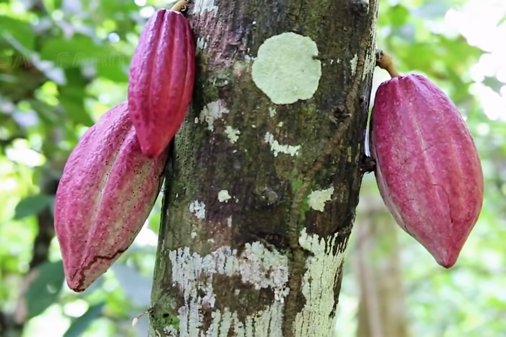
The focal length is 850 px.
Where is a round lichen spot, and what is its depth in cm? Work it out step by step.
Location: (287, 68)
Endpoints: (281, 103), (293, 33)
Size in the image = sqrt((293 - 281)^2 + (103 - 33)^2) = 71 px
True size: about 6.0 cm
Depth = focal length * true size / size in the image = 850 * 6.0 / 71 = 71.8 cm
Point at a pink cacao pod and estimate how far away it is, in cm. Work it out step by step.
Location: (425, 164)
Endpoints: (399, 76), (454, 263)
Size in the image = sqrt((454 - 399)^2 + (263 - 76)^2) = 195 px
True size: about 16.8 cm
Depth = focal length * true size / size in the image = 850 * 16.8 / 195 = 73.2 cm
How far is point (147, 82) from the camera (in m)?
0.71
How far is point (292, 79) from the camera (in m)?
0.70
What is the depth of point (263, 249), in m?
0.69
